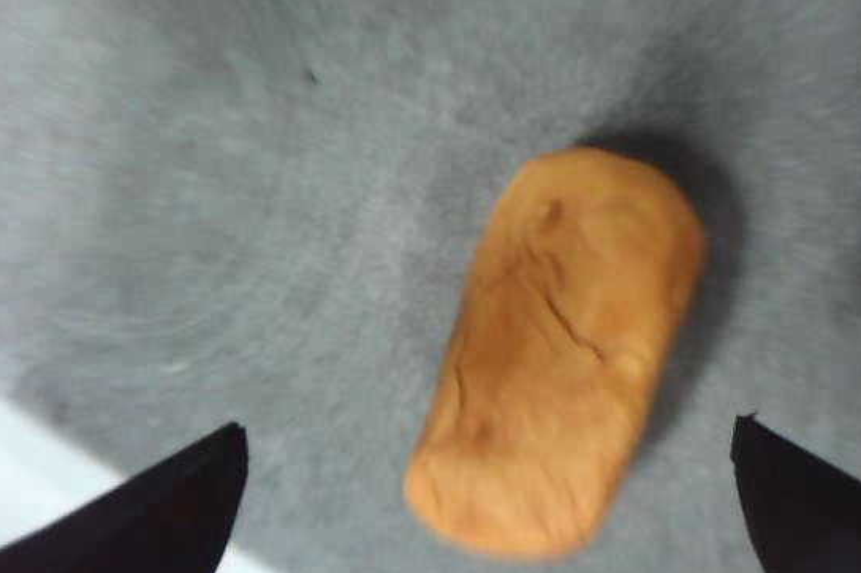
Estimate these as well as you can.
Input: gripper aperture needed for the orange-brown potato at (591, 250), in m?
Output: Around 0.042 meters across.
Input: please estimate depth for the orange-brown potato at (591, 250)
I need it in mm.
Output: Estimated at 140 millimeters.
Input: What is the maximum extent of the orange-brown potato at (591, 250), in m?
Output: About 0.089 meters.
